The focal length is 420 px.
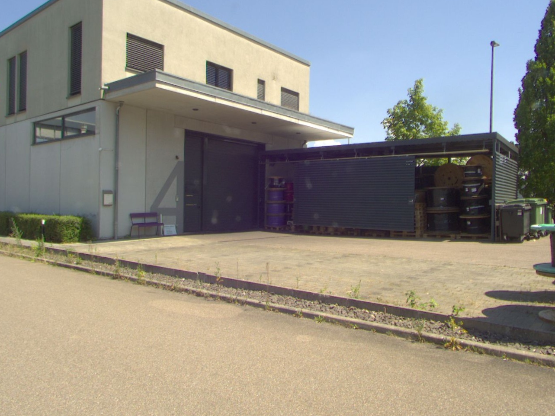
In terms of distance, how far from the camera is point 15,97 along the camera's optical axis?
65.2 feet

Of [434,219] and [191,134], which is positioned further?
[191,134]

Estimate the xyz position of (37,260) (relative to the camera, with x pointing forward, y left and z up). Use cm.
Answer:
(1120, 635, -135)

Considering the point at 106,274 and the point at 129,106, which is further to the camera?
the point at 129,106

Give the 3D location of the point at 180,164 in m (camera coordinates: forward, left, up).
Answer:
(17.30, 3.96, 1.72)

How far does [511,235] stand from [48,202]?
17.3 metres

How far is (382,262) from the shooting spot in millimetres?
9876

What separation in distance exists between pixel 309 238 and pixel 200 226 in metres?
5.11

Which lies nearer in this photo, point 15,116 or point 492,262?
point 492,262

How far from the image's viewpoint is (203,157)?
18.6 m

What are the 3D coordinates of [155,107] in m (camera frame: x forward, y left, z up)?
(15.82, 4.59, 3.61)

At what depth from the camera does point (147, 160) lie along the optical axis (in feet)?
52.8

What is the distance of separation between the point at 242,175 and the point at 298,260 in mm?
11057

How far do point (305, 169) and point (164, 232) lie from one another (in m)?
6.70

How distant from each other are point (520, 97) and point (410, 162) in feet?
21.0

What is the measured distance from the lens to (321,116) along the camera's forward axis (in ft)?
67.5

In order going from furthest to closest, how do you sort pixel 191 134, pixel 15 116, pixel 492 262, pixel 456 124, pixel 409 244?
pixel 456 124 → pixel 15 116 → pixel 191 134 → pixel 409 244 → pixel 492 262

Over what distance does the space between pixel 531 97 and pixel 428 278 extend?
13.7 m

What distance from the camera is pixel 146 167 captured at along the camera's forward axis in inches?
632

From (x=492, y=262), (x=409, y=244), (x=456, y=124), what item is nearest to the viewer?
(x=492, y=262)

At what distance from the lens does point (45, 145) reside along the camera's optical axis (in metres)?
17.5

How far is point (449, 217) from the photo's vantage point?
15.7 m

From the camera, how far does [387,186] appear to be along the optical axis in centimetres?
1657
